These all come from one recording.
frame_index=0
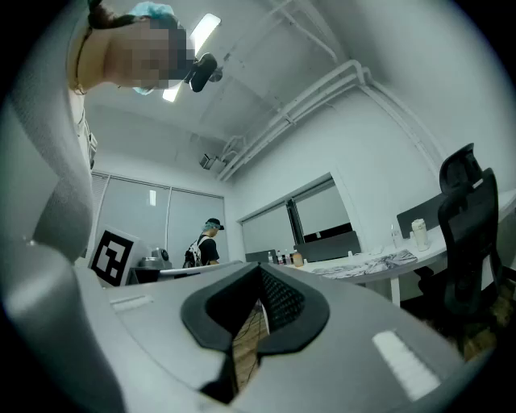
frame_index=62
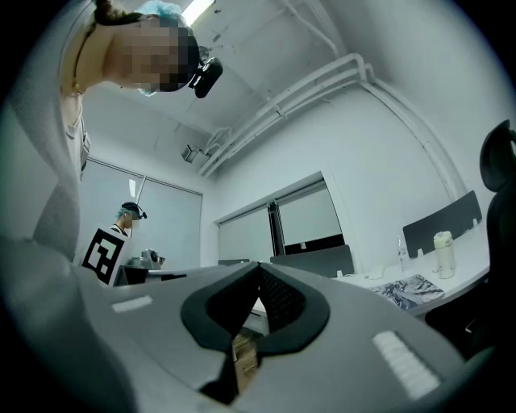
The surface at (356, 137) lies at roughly 3.2 ft from the camera.
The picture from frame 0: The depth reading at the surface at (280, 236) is 6.5 ft.
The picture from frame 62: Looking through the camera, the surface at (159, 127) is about 6.3 ft away.
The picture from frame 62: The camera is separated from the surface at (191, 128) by 7.5 ft.
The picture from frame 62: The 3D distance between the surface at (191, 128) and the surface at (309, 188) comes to 9.2 ft.
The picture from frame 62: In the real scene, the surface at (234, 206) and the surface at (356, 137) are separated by 6.3 ft, point to point.
